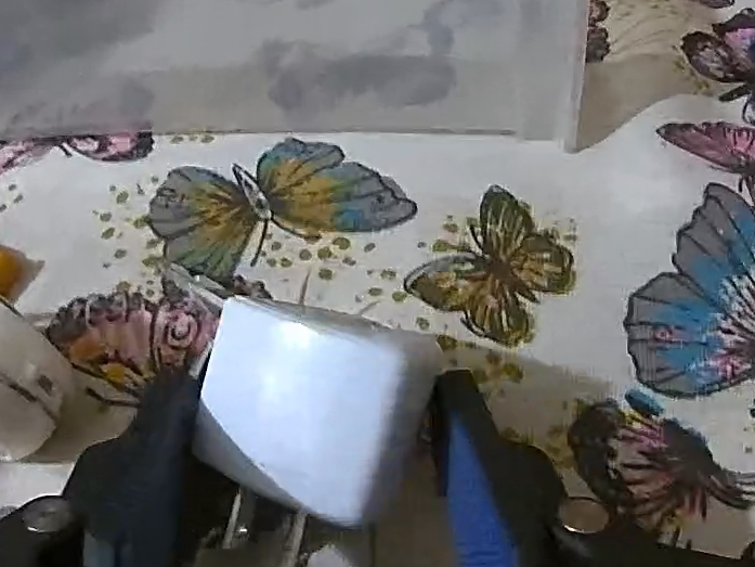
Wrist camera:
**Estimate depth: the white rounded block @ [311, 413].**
The white rounded block @ [311, 413] sits about 100 mm away.

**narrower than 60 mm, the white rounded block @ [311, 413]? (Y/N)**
Y

